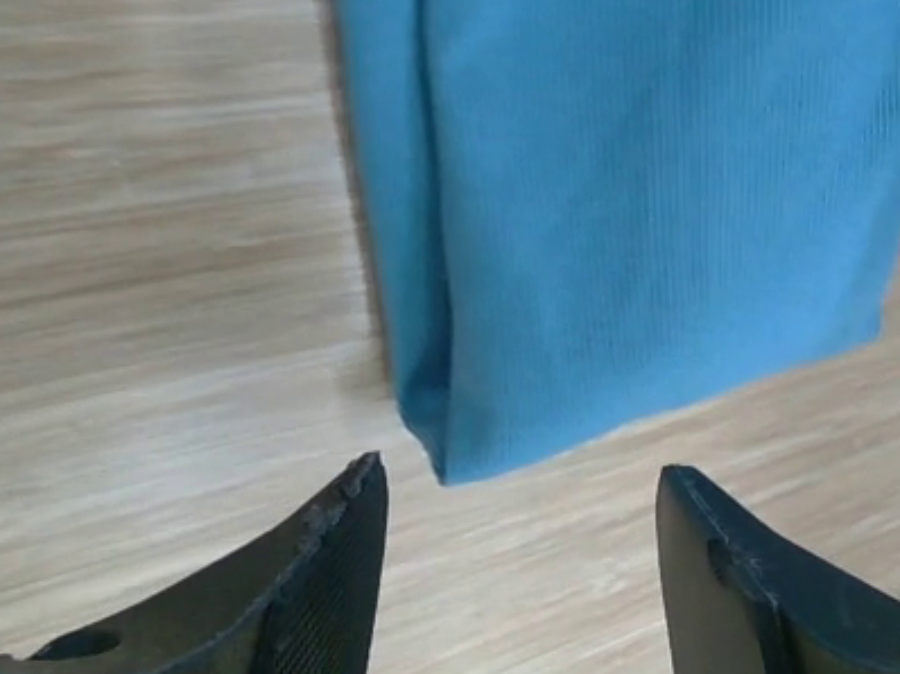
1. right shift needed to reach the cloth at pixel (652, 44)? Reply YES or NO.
YES.
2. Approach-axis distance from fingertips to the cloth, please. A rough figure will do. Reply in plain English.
The cloth is 3 inches ahead.
